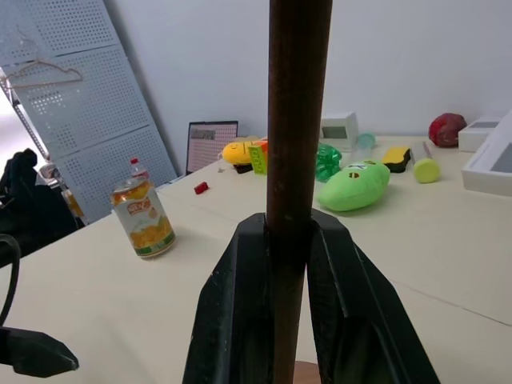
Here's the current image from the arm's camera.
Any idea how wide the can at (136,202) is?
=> 6.2 cm.
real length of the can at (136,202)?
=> 11.8 cm.
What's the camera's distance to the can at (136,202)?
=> 44.8 cm.
